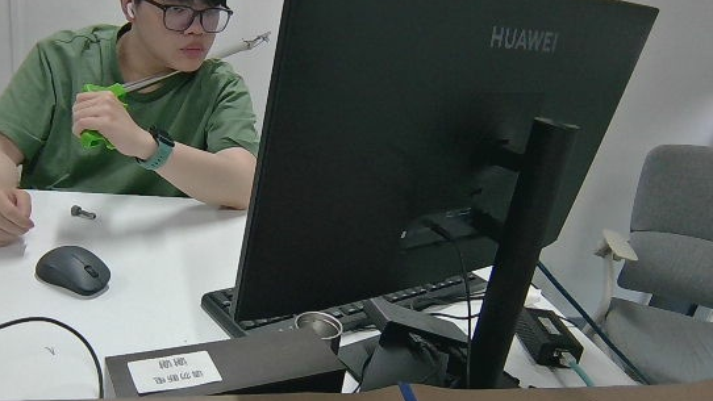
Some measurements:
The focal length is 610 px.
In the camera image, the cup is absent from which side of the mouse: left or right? left
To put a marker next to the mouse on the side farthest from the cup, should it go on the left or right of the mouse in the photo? left
